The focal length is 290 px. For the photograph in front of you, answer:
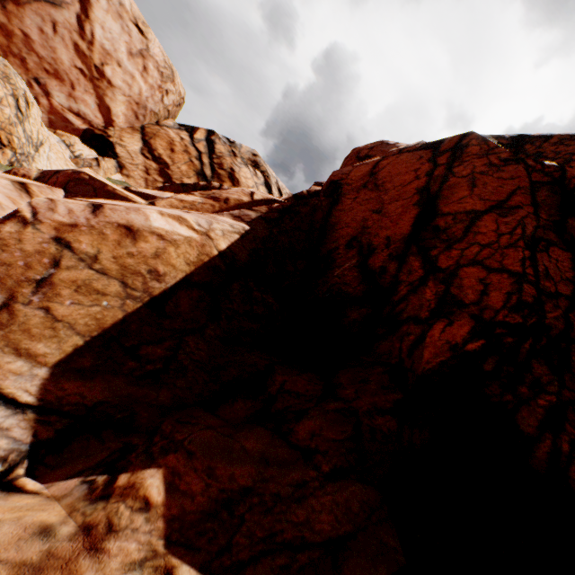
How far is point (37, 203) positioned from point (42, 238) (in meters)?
1.04

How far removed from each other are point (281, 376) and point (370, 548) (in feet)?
12.1

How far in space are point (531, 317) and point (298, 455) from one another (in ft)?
21.9

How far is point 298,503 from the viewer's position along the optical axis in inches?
175

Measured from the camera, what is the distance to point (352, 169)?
14.0 meters

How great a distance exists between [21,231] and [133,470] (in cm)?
514

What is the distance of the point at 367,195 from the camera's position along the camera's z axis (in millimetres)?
12500

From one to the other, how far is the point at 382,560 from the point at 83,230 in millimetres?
8164

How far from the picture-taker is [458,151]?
37.4ft

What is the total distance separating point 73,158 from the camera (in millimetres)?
22594

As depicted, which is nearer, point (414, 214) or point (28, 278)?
point (28, 278)

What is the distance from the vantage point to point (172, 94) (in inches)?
1330

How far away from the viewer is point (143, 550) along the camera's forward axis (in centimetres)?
354

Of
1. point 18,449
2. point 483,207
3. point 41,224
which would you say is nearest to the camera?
point 18,449

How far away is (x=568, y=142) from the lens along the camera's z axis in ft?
36.4

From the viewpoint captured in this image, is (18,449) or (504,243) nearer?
(18,449)

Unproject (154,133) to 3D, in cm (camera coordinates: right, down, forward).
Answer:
(-1455, -1692, 3156)

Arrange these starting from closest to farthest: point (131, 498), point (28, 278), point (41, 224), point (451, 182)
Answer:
1. point (131, 498)
2. point (28, 278)
3. point (41, 224)
4. point (451, 182)

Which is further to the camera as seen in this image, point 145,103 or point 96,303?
point 145,103

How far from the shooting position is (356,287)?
34.2 ft

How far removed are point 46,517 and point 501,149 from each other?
15.2 metres

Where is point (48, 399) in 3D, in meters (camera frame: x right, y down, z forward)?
(-4.20, 1.97, 5.07)

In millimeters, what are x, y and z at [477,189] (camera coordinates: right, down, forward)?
(6501, -3366, 9836)
